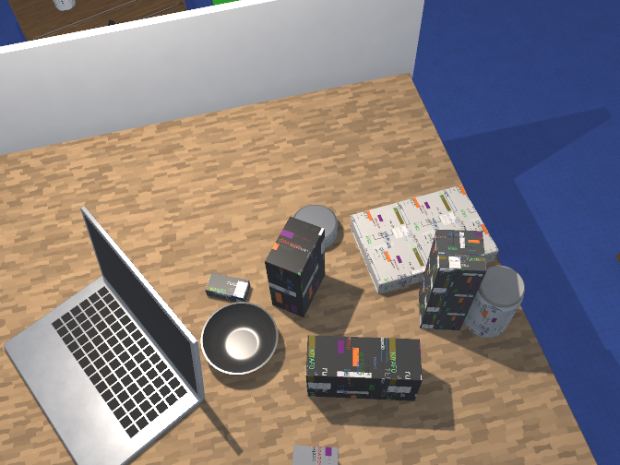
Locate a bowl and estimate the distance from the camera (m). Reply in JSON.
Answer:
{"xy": [239, 338], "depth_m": 1.030}

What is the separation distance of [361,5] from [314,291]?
0.572 metres

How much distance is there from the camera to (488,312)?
3.110 ft

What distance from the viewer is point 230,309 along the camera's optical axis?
1035 millimetres

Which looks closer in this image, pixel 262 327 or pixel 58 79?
pixel 262 327

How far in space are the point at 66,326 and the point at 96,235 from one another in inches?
7.87

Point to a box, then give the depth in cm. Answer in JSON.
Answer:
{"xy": [451, 279], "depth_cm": 88.5}

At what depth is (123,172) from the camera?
1.241 m

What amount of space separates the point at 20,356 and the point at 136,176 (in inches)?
16.53

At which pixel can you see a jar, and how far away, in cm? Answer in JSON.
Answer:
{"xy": [495, 302], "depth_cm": 92.2}

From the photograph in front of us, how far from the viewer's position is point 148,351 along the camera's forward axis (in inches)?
39.80

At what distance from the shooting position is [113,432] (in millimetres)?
939

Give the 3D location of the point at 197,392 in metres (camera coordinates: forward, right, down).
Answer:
(0.955, -0.180, 0.256)

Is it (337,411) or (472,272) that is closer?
(472,272)

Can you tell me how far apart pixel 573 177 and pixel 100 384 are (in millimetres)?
1884

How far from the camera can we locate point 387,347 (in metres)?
0.916

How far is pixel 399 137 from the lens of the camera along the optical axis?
1.269 metres

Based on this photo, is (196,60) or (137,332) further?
(196,60)

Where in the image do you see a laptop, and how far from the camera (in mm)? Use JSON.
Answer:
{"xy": [110, 362], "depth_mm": 1003}

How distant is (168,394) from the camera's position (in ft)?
3.185

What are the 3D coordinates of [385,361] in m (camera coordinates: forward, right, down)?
(0.904, 0.112, 0.192)
